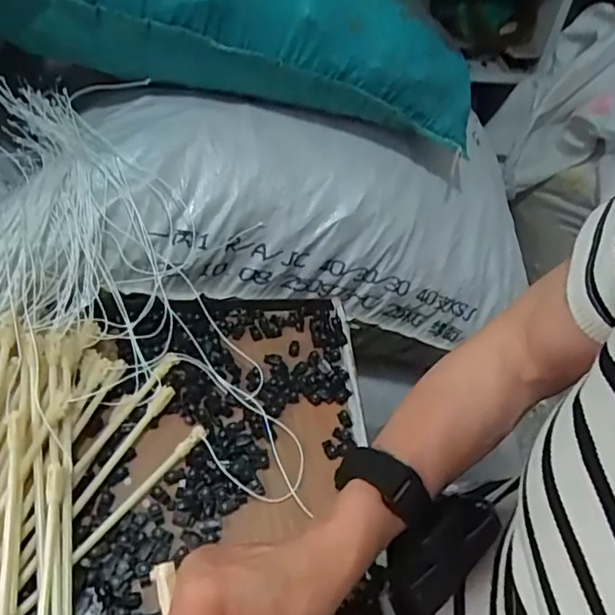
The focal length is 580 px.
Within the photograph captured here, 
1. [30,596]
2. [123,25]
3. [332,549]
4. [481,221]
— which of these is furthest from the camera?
[481,221]

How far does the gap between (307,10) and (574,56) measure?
950 millimetres

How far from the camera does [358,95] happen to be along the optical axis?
1.887 ft

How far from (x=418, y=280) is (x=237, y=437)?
304 millimetres

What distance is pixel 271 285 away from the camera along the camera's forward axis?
1.978 ft

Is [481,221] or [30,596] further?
[481,221]

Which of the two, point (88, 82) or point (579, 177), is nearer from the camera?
point (88, 82)

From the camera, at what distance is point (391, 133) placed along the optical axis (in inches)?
24.31

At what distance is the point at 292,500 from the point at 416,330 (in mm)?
332

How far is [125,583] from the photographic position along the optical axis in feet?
1.233

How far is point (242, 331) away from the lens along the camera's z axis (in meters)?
0.520

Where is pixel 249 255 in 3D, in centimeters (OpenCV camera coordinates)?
(-5.8, -5.2, 57.6)

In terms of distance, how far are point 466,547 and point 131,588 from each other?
0.701ft

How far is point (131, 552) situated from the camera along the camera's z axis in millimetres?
388

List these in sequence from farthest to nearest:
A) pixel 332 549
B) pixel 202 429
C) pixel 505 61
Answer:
pixel 505 61 > pixel 202 429 > pixel 332 549

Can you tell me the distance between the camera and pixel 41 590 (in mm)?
362

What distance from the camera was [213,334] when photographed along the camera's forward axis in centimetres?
50.9

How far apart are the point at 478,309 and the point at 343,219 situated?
234 millimetres

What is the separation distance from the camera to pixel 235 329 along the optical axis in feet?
1.711

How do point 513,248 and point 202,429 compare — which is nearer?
point 202,429

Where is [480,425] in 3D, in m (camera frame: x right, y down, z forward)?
(0.108, 0.074, 0.363)

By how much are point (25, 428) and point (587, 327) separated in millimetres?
360

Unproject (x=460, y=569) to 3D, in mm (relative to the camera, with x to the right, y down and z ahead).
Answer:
(88, 151, 333)
